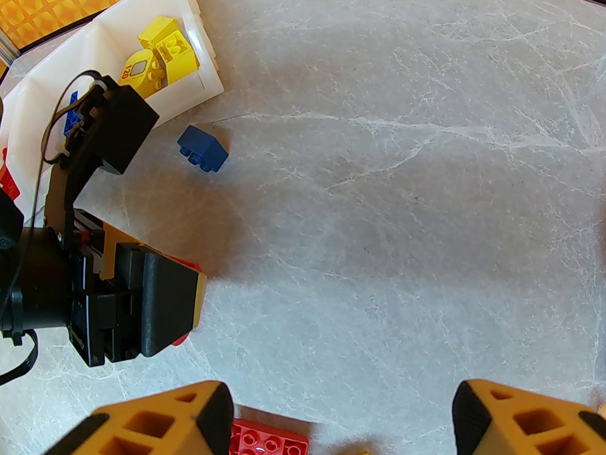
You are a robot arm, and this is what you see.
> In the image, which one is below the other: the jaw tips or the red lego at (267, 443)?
the red lego at (267, 443)
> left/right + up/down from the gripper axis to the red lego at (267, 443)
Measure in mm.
47 mm left and 152 mm down
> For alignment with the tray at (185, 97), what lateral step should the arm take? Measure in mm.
134 mm left
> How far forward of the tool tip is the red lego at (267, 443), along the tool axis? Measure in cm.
5.3 cm
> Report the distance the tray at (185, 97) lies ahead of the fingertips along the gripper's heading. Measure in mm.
252 mm
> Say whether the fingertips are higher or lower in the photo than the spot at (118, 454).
higher
